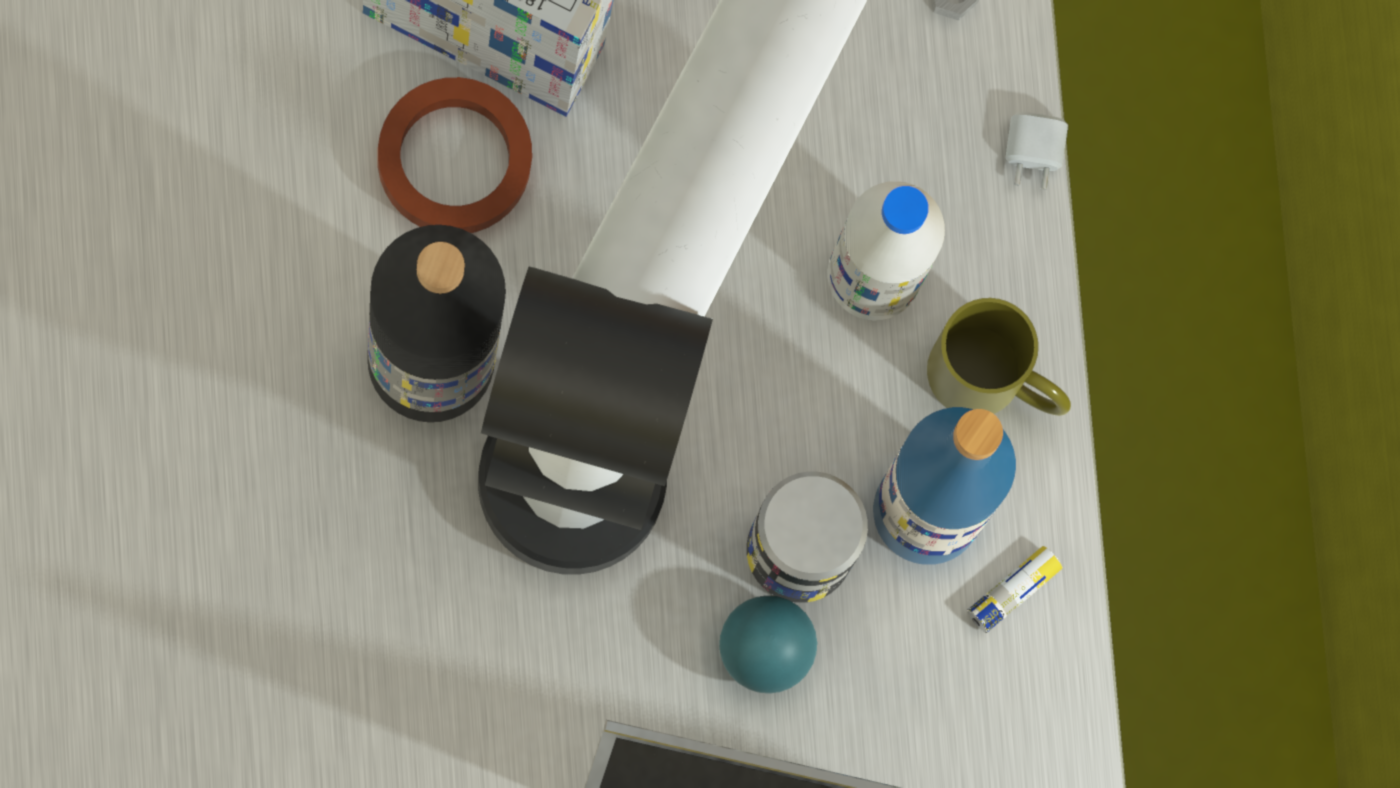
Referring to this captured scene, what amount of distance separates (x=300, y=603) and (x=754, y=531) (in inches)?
12.51

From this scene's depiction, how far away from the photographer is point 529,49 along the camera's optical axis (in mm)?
3633

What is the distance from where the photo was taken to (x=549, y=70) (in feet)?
12.007

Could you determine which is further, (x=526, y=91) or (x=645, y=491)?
(x=526, y=91)

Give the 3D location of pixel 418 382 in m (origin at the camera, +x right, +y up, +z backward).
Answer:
(-0.187, 0.008, -3.575)

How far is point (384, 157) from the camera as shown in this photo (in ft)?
12.200

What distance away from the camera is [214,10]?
3755mm

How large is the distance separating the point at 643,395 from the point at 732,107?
198 mm

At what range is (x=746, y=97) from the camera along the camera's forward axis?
3.053 meters

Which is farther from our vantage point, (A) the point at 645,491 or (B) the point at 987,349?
(B) the point at 987,349

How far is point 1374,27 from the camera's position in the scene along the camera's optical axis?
4.316 m

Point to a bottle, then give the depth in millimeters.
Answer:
(434,322), 3455 millimeters

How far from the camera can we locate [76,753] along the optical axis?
3.651 m

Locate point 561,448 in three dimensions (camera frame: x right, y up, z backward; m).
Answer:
(-0.077, -0.030, -2.977)

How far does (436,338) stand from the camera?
3.468m

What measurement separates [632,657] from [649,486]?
0.234m

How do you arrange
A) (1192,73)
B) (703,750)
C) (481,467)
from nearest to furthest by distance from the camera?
(703,750), (481,467), (1192,73)

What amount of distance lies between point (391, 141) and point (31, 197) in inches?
9.93

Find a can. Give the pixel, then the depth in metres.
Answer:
(806, 536), 3.602 metres
